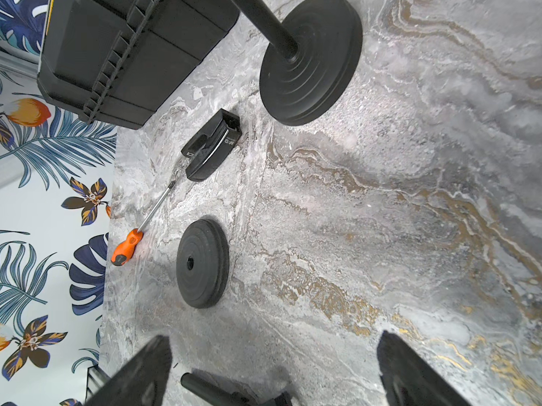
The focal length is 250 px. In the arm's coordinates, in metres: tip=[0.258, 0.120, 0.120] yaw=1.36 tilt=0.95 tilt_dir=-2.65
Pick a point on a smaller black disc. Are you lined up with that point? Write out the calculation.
Smaller black disc: at (203, 250)
Spot straight below the gripper: (385, 310)
Offset right in the image ~ -0.218 m
Offset up in the image ~ 0.043 m
Image right, in the arm's axes = (cos(yaw), sin(yaw)) = (cos(1.36), sin(1.36)) = (0.209, 0.978)
Image up, in the arm's axes = (-sin(yaw), cos(yaw)) = (-0.978, 0.209)
Move = offset right * image right + offset up * image up = -0.218 * (0.209, 0.978) + 0.043 * (-0.978, 0.209) = (-0.088, -0.204) m
Target = tip + move = (0.258, 0.120) + (-0.088, -0.204) = (0.170, -0.084) m
Distance to move = sqrt((-0.088)**2 + (-0.204)**2) = 0.222 m
Lined up (within 0.02 m)? 0.222 >= 0.02, so no
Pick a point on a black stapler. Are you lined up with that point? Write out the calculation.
Black stapler: at (210, 145)
Spot straight below the gripper: (385, 310)
Offset right in the image ~ -0.193 m
Offset up in the image ~ 0.166 m
Image right, in the arm's axes = (cos(yaw), sin(yaw)) = (cos(1.36), sin(1.36)) = (0.209, 0.978)
Image up, in the arm's axes = (-sin(yaw), cos(yaw)) = (-0.978, 0.209)
Move = offset right * image right + offset up * image up = -0.193 * (0.209, 0.978) + 0.166 * (-0.978, 0.209) = (-0.203, -0.154) m
Target = tip + move = (0.258, 0.120) + (-0.203, -0.154) = (0.055, -0.034) m
Distance to move = sqrt((-0.203)**2 + (-0.154)**2) = 0.255 m
Lined up (within 0.02 m)? 0.255 >= 0.02, so no
